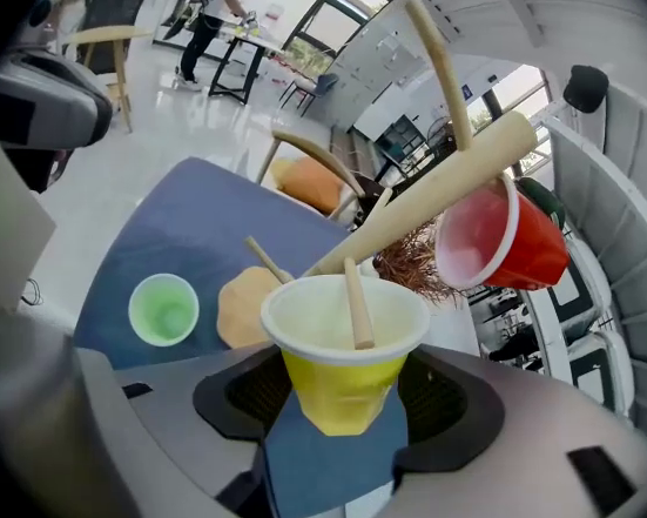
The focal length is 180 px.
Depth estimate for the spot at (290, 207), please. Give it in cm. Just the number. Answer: 41.4
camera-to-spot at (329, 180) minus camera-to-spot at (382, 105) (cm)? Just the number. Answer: -109.5
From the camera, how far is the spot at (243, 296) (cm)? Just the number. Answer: 26.4
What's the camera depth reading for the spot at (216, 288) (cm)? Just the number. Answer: 25.5
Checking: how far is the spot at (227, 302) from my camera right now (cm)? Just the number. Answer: 24.8
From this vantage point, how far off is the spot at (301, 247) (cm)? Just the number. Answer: 38.1
